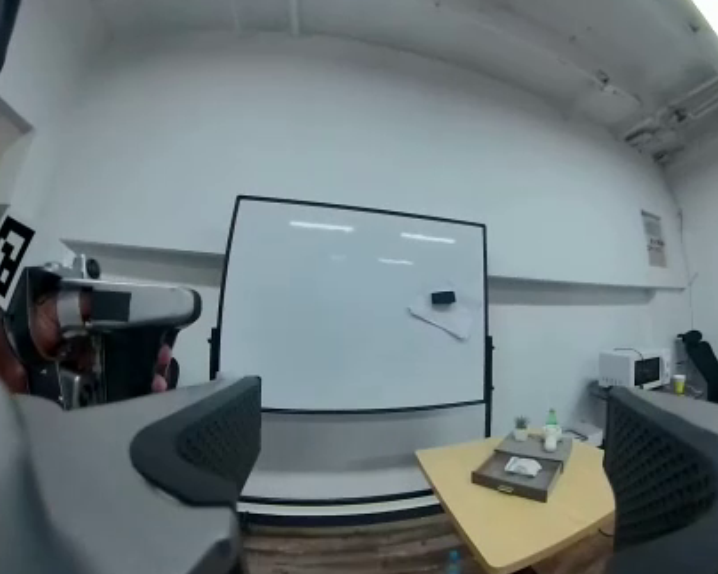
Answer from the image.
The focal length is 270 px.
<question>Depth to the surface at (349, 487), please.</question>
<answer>1.34 m.</answer>
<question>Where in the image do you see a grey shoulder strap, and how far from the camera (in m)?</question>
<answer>I can't see the grey shoulder strap here.</answer>
